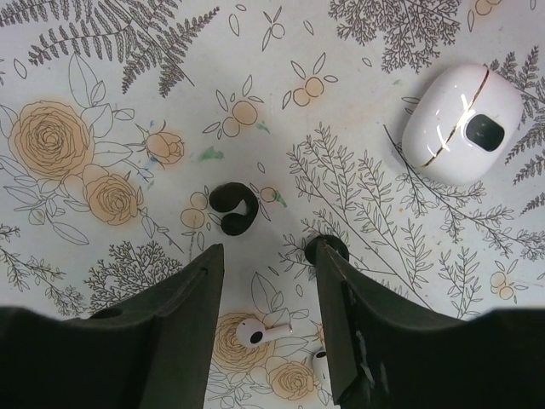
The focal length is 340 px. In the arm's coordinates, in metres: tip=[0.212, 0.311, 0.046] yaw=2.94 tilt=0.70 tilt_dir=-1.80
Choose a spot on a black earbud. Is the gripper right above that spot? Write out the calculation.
Black earbud: pixel (230, 206)
Going straight down, the gripper lands at: (269, 233)
Error right in the picture ≈ -0.020 m
Error up in the picture ≈ 0.015 m
Picture right, in the arm's axes = (cos(yaw), sin(yaw)) = (cos(2.94), sin(2.94)) = (-0.980, 0.200)
Picture up, in the arm's axes = (-sin(yaw), cos(yaw)) = (-0.200, -0.980)
Move = error right × picture right + error up × picture up = -0.020 × (-0.980, 0.200) + 0.015 × (-0.200, -0.980) = (0.017, -0.019) m
Goal = tip + move = (0.212, 0.311) + (0.017, -0.019) = (0.229, 0.292) m
Distance to move = √(0.017² + (-0.019)²) = 0.025 m
Lined up (within 0.02 m)? 0.025 ≥ 0.02, so no
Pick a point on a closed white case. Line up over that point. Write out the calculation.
Closed white case: pixel (464, 126)
Going straight down, the gripper lands at: (269, 233)
Error right in the picture ≈ 0.087 m
Error up in the picture ≈ 0.055 m
Picture right, in the arm's axes = (cos(yaw), sin(yaw)) = (cos(2.94), sin(2.94)) = (-0.980, 0.200)
Picture up, in the arm's axes = (-sin(yaw), cos(yaw)) = (-0.200, -0.980)
Move = error right × picture right + error up × picture up = 0.087 × (-0.980, 0.200) + 0.055 × (-0.200, -0.980) = (-0.096, -0.036) m
Goal = tip + move = (0.212, 0.311) + (-0.096, -0.036) = (0.116, 0.275) m
Distance to move = √((-0.096)² + (-0.036)²) = 0.103 m
Already lined up (within 0.02 m)? 0.103 ≥ 0.02, so no
